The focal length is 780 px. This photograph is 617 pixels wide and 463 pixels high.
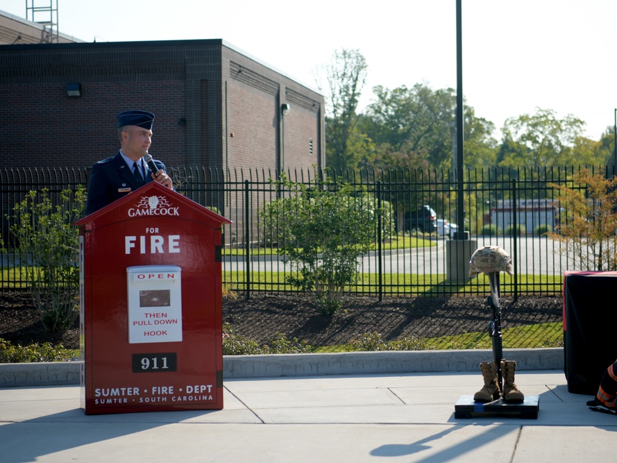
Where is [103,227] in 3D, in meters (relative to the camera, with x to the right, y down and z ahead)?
(-1.60, -0.03, 6.11)

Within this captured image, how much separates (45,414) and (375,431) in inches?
105

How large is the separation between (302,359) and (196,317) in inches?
76.8

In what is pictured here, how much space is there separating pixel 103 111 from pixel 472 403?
22518 mm

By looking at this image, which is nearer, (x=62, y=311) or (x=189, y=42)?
(x=62, y=311)

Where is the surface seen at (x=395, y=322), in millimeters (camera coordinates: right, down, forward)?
(1267, 1327, 11314)

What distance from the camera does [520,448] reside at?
5.07 metres

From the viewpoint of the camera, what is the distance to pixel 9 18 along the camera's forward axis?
33.9 m

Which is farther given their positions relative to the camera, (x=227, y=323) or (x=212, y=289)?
(x=227, y=323)

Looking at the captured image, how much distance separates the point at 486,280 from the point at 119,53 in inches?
616

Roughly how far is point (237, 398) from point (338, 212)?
17.5ft

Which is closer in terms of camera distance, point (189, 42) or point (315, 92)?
point (189, 42)

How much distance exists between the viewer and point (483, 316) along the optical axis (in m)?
11.7

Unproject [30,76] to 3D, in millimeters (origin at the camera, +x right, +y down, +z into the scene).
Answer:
(-9464, -5288, 26593)

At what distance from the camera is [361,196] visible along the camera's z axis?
1262 cm

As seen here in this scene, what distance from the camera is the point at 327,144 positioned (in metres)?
70.5

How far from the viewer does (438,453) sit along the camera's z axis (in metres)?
4.96

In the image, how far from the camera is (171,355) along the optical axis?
20.0ft

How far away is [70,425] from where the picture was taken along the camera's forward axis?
580cm

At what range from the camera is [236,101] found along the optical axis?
27.3 m

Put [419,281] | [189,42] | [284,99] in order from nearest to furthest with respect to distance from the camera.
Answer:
[419,281], [189,42], [284,99]

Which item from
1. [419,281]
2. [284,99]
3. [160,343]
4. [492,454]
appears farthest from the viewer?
[284,99]

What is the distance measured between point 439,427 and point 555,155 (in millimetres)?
63422
